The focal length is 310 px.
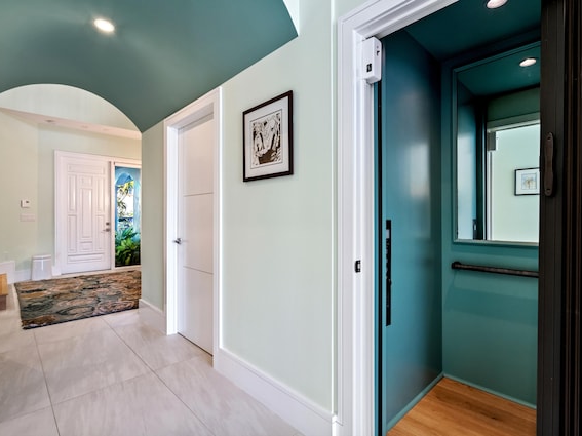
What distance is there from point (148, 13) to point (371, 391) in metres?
2.45

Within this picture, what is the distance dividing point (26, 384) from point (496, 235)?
3.27 m

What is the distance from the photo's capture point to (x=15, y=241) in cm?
538

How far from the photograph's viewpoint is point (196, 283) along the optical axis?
9.19 feet

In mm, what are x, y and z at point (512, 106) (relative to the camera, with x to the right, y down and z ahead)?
(1446, -729, 2052)

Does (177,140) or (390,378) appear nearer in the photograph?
(390,378)

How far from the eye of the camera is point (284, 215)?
1.76 meters

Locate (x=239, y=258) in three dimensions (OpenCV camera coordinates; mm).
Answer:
(-343, 268, 2100)

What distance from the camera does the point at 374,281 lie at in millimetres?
1442

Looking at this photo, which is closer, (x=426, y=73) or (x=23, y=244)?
(x=426, y=73)

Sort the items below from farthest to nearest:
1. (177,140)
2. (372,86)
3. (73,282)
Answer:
(73,282), (177,140), (372,86)

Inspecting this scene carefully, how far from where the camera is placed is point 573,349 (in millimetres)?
926

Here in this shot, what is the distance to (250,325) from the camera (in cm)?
201

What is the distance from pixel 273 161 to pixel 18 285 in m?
5.52

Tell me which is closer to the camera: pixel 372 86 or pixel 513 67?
pixel 372 86

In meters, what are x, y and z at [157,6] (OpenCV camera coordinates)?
(-0.79, -1.26, 1.86)

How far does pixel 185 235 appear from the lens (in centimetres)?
296

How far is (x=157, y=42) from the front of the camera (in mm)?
2179

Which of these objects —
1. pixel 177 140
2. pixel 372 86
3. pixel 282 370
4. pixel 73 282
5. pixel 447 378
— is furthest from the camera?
pixel 73 282

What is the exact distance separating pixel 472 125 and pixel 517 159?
37 cm

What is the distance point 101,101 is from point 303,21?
544cm

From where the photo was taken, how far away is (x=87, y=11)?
6.47ft

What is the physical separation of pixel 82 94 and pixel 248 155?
5.14 metres
